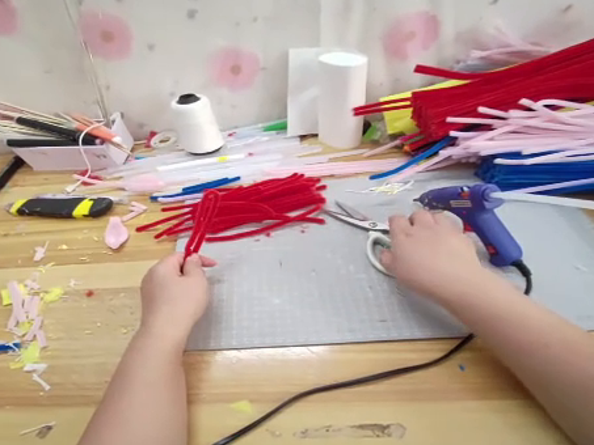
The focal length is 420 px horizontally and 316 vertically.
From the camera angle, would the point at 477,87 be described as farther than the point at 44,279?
Yes

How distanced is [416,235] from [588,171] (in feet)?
0.83

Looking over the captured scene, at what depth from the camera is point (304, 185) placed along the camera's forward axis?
0.52 metres

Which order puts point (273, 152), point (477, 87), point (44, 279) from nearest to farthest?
point (44, 279)
point (477, 87)
point (273, 152)

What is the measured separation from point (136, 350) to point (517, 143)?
1.640 feet

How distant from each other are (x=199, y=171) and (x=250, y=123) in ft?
0.52

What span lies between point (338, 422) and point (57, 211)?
1.528 feet

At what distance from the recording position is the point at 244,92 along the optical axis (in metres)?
0.64

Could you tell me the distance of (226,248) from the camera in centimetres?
46.1

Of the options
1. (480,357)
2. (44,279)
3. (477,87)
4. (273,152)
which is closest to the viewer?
(480,357)

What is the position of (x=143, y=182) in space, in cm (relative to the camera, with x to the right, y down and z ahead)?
(-21.7, -7.5, 57.4)

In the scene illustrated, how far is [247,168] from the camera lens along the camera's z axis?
1.917 feet

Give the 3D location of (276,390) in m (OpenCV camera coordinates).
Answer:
(-0.017, 0.182, 0.324)

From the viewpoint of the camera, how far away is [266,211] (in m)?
0.49

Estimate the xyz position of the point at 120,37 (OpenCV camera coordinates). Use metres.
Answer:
(-0.233, -0.320, 0.554)

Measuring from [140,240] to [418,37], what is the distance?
50.0 centimetres

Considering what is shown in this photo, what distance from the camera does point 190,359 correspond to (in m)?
0.35

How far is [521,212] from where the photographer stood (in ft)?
1.60

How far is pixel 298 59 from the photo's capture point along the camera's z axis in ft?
1.92

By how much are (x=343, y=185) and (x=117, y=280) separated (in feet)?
1.04

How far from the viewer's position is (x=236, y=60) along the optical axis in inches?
23.66

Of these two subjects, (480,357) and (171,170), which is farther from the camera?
(171,170)

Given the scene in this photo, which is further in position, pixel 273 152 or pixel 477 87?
pixel 273 152
